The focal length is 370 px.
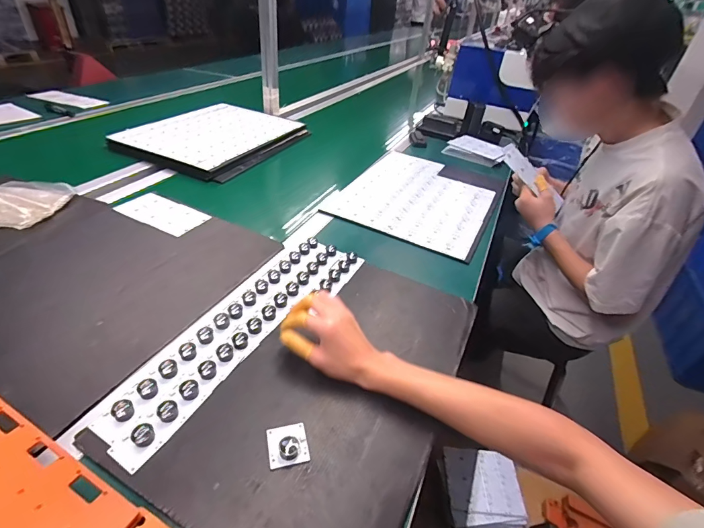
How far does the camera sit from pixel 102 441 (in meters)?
0.418

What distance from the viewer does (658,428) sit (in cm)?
114.0

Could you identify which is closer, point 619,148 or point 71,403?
point 71,403

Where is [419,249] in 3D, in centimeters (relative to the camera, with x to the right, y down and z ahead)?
(14.2, -3.0, 78.7)

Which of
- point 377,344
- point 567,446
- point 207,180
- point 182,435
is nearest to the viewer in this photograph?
point 567,446

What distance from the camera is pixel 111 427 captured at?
431 millimetres

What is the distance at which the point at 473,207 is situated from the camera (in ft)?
3.133

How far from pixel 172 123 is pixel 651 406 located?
2144 mm

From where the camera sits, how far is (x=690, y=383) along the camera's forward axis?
1.516m

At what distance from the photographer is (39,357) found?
1.586ft

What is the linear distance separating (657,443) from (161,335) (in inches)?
53.53

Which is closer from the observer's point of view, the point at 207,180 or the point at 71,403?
the point at 71,403

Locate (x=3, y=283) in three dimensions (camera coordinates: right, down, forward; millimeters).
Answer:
(-547, 31, 587)

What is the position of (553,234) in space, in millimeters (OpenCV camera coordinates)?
(437, -63, 811)

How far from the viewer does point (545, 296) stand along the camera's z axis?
3.026 feet

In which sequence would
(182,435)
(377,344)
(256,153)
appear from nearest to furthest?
(182,435)
(377,344)
(256,153)

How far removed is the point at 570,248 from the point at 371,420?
601 mm

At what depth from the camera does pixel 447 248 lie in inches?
31.22

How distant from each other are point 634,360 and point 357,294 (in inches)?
56.05

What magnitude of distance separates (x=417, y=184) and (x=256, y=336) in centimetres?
65.0

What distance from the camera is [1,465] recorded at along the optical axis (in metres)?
0.343

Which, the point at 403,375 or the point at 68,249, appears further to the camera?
the point at 68,249

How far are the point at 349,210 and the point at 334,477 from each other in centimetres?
59.0
